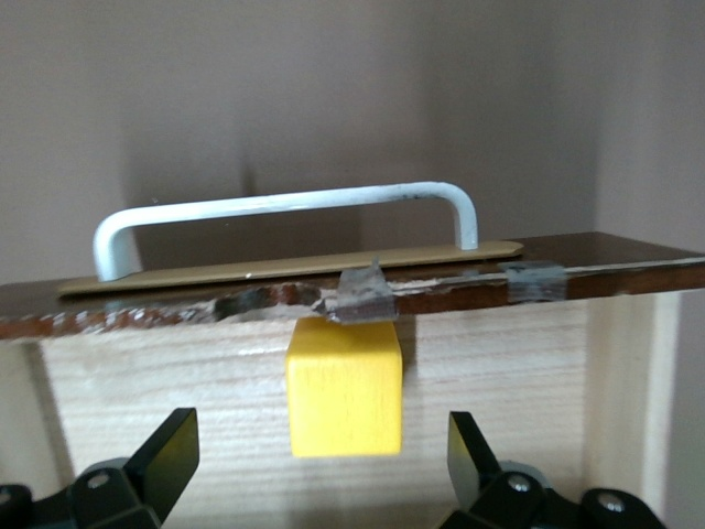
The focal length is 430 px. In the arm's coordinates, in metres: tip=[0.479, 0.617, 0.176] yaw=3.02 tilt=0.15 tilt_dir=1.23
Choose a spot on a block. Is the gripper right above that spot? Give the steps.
Block: at (344, 368)
Going straight down, the gripper lands at: (331, 393)
Offset right in the picture: about 0.007 m
Offset up in the picture: about 0.012 m
Picture right, in the arm's axes = (cos(yaw), sin(yaw)) = (cos(3.02), sin(3.02)) = (-0.993, 0.121)
Picture up, in the arm's axes = (-sin(yaw), cos(yaw)) = (-0.121, -0.993)
Move = offset right * picture right + offset up * picture up = 0.007 * (-0.993, 0.121) + 0.012 * (-0.121, -0.993) = (-0.008, -0.011) m
Target = tip + move = (0.479, 0.617) + (-0.008, -0.011) = (0.471, 0.606) m
Length of the move = sqrt((-0.008)^2 + (-0.011)^2) = 0.014 m
Lined up (within 0.02 m)? 0.014 < 0.02, so yes
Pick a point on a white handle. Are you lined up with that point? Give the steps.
White handle: at (114, 263)
Going straight down, the gripper lands at: (331, 393)
Offset right in the picture: about -0.097 m
Offset up in the picture: about 0.053 m
Picture right, in the arm's axes = (cos(yaw), sin(yaw)) = (cos(3.02), sin(3.02)) = (-0.993, 0.121)
Picture up, in the arm's axes = (-sin(yaw), cos(yaw)) = (-0.121, -0.993)
Move = offset right * picture right + offset up * picture up = -0.097 * (-0.993, 0.121) + 0.053 * (-0.121, -0.993) = (0.090, -0.064) m
Target = tip + move = (0.479, 0.617) + (0.090, -0.064) = (0.569, 0.553) m
Length of the move = sqrt(0.090^2 + (-0.064)^2) = 0.110 m
Lined up (within 0.02 m)? 0.110 >= 0.02, so no
